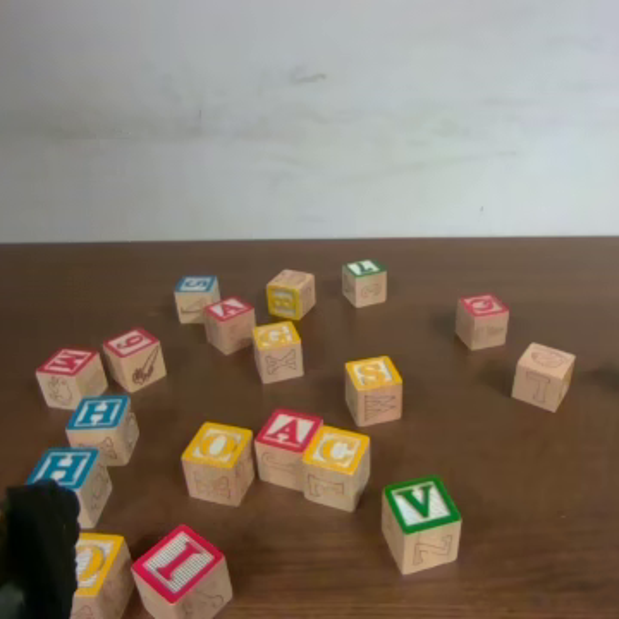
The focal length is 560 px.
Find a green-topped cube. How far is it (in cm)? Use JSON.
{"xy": [422, 518], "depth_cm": 26.2}
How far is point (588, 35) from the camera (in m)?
0.52
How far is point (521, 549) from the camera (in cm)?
28.2
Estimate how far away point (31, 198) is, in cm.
60.5
